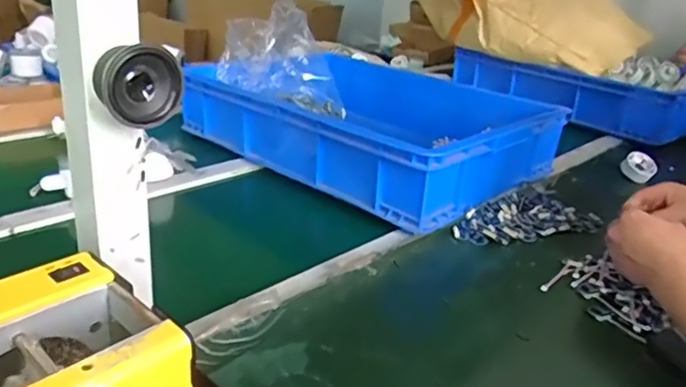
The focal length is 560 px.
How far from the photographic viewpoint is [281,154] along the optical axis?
924 millimetres

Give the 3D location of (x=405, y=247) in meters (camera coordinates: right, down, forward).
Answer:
(0.078, 0.068, 0.708)

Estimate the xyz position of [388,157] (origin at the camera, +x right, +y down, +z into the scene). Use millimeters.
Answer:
(60, -48, 743)

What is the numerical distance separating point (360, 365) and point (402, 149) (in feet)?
1.005

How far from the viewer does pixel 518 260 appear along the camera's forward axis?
0.737 meters

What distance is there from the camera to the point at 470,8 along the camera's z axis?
1439mm

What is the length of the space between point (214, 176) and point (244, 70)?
0.830 ft

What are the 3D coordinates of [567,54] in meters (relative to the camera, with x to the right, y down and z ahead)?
(0.520, -0.322, 1.305)

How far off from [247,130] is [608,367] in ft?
2.120

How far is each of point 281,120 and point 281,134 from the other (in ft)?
0.088

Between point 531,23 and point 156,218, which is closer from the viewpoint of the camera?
point 156,218

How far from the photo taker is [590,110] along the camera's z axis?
4.260 feet

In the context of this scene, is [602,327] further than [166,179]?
No

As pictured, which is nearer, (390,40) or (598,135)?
(598,135)

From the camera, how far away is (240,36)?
110.3 cm

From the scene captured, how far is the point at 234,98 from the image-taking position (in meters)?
0.941

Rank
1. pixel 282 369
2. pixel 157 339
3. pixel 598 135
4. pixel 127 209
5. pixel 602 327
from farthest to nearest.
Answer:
pixel 598 135 > pixel 602 327 > pixel 282 369 > pixel 127 209 > pixel 157 339

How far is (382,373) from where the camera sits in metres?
0.517

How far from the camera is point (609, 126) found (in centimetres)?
129.5

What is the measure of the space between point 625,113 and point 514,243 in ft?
2.259

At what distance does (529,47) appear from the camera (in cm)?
138.1

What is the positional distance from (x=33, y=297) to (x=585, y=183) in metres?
0.961

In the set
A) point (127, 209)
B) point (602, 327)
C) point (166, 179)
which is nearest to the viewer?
point (127, 209)
